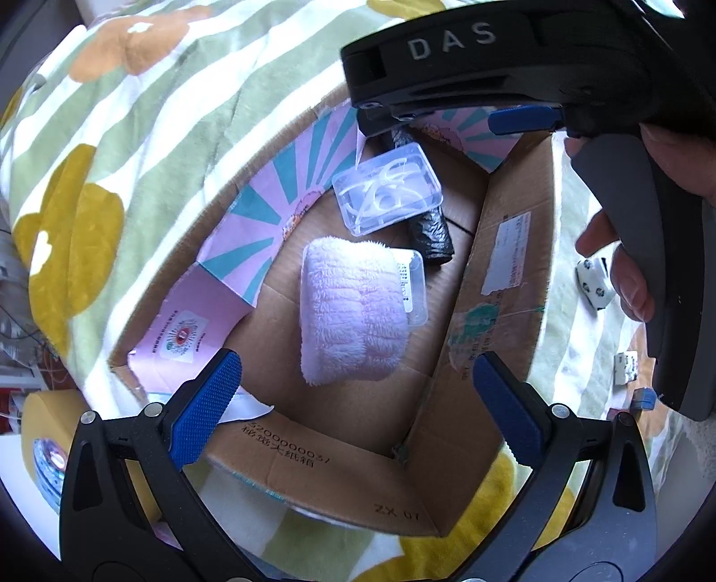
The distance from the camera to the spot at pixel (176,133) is 22 cm.
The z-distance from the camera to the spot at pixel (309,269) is 14 cm.
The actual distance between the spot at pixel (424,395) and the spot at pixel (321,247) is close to 14 cm.
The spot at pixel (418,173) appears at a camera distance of 21 cm.
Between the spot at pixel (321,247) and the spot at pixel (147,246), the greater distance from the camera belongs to the spot at pixel (147,246).
